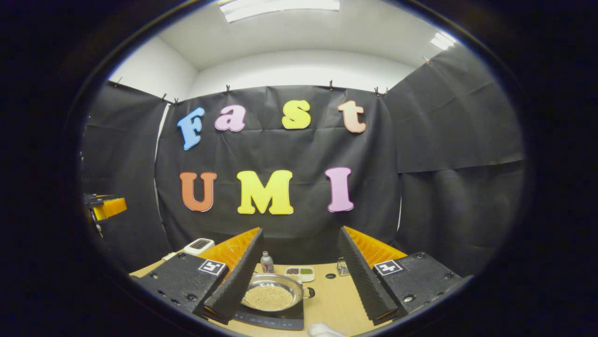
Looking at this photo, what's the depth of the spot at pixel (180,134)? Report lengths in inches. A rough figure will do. 37 in
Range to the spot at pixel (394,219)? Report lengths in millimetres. 828 mm
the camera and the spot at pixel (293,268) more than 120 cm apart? no
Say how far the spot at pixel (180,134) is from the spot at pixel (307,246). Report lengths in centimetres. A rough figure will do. 138 cm
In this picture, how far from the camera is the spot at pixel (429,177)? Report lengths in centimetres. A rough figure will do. 62 cm
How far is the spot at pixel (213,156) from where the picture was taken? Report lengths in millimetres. 921 mm
